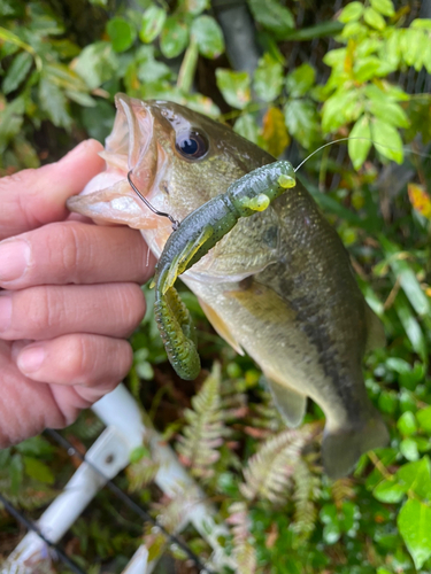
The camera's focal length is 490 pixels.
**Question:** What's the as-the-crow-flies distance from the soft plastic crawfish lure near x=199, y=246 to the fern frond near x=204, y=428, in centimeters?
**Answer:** About 27 centimeters.

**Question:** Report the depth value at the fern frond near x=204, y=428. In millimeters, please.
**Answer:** About 382 millimeters.

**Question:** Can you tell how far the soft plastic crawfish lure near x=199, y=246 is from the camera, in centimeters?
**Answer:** About 14 centimeters.

